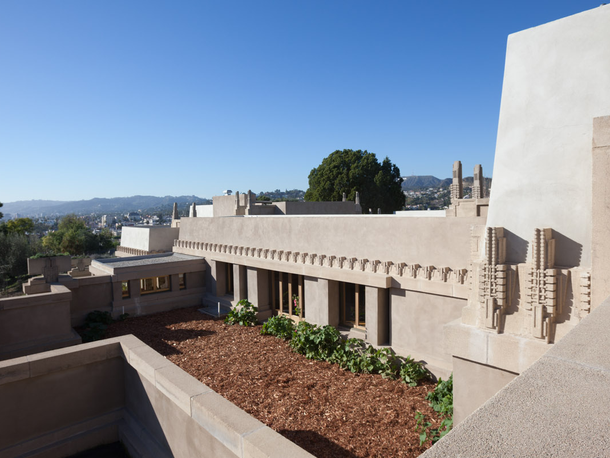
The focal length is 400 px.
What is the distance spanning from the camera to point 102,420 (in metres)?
6.88

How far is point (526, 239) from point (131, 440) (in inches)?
284

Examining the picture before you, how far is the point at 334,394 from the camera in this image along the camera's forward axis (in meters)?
9.45

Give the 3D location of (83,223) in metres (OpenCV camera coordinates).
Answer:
(-37.77, -0.93, 67.27)

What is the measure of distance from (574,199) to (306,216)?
843 cm

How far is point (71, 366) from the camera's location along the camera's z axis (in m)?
6.57

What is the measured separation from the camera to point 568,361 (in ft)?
9.12

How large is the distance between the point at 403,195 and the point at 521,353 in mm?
44109

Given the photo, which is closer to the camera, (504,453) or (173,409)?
(504,453)

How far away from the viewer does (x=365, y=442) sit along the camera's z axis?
746 cm

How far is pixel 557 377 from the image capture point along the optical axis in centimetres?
256

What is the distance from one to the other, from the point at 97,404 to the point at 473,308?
6.66 m

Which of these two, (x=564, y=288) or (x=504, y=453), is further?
(x=564, y=288)

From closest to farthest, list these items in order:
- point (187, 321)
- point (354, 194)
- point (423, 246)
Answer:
point (423, 246)
point (187, 321)
point (354, 194)

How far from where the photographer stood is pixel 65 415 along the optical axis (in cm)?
660

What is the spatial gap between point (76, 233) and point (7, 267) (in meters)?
20.7

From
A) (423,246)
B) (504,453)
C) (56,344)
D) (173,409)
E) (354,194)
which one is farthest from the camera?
(354,194)

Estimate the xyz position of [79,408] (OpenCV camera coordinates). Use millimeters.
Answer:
(-3808, 3016, 6718)

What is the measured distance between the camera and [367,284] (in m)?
11.3

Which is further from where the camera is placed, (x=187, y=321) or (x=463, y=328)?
(x=187, y=321)

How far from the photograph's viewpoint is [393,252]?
1108cm

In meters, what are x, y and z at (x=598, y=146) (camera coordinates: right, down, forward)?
(4.02, -1.13, 5.55)

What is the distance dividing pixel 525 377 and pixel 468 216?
7866 mm
